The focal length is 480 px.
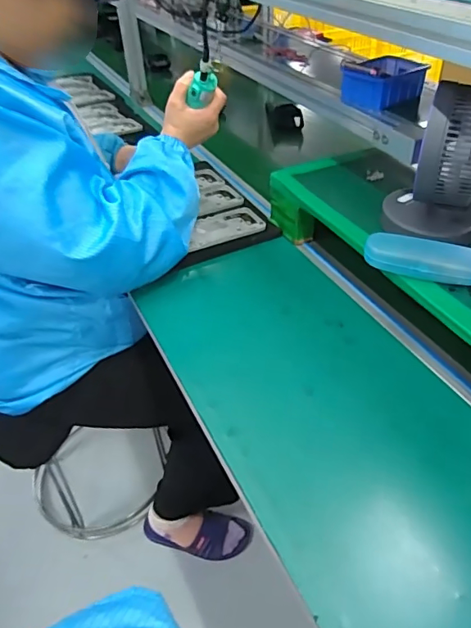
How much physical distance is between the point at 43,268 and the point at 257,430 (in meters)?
0.35

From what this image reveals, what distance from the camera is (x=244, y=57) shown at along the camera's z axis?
3.733 feet

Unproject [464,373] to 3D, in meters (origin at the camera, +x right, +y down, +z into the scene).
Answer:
(0.298, 0.077, 0.614)

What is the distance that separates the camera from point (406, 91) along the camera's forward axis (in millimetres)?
775

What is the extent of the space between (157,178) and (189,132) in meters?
0.10

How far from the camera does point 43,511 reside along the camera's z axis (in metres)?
1.26

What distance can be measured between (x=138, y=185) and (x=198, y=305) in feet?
0.67

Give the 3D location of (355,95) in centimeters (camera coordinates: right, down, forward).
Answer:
(20.1, -36.8, 76.4)

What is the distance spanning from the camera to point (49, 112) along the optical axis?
0.61 meters

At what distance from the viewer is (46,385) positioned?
0.82 meters

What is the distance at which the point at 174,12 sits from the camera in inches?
48.06

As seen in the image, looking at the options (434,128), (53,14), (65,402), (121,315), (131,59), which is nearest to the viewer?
(434,128)

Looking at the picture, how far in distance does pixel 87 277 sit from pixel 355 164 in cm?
50.8

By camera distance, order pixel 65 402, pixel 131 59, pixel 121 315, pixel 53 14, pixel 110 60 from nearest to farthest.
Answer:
1. pixel 53 14
2. pixel 121 315
3. pixel 65 402
4. pixel 131 59
5. pixel 110 60

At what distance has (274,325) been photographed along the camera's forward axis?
2.355 feet

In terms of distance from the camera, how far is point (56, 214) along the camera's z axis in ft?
2.07

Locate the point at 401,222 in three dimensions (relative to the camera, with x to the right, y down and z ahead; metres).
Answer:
(0.243, -0.134, 0.674)

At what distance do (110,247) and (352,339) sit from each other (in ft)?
1.16

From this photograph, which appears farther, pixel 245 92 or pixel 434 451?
pixel 245 92

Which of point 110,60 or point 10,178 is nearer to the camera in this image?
point 10,178

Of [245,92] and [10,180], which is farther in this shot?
[245,92]

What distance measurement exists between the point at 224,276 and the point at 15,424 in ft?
1.56

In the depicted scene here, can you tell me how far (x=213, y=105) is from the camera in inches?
29.84
